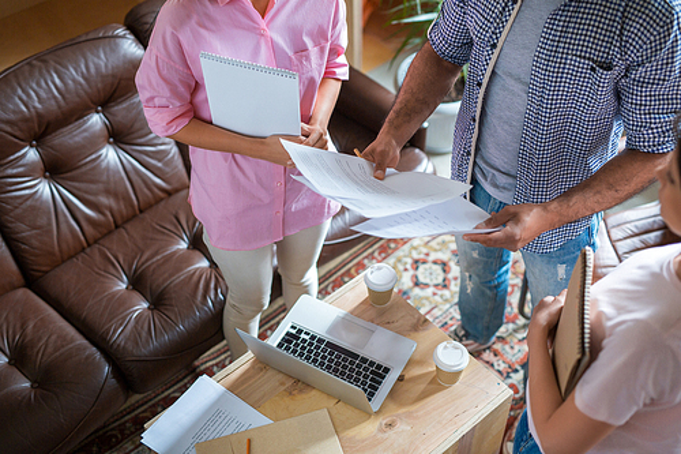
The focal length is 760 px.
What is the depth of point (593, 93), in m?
1.405
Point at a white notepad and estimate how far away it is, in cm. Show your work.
Position in the image: (251, 97)
Opposite edges: (203, 72), (300, 120)
Apparent size = √((300 - 203)² + (120 - 72)²) = 108 px
Actual size ≈ 20.8 cm
Depth = focal length · actual size / apparent size = 760 · 20.8 / 108 = 146.4 cm
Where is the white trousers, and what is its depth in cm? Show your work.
Position in the image: (260, 278)
Opposite edges: (222, 318), (330, 221)
Apparent size = √((330 - 222)² + (318 - 221)²) = 145 px
Actual size ≈ 34.9 cm
Depth = focal length · actual size / apparent size = 760 · 34.9 / 145 = 182.9 cm
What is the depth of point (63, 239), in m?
2.072
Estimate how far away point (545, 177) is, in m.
1.546
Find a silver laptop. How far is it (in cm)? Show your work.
Position in the image: (335, 353)
Opposite edges: (237, 329), (401, 372)
Apparent size = √((401 - 237)² + (372 - 329)²) = 170 px
Actual size ≈ 35.9 cm
Depth = focal length · actual size / apparent size = 760 · 35.9 / 170 = 160.5 cm
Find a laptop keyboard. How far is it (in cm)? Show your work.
Position in the image: (334, 359)
Opposite edges: (283, 336), (382, 382)
Apparent size = √((382 - 283)² + (382 - 336)²) = 109 px
Actual size ≈ 22.9 cm
Depth = focal length · actual size / apparent size = 760 · 22.9 / 109 = 159.7 cm
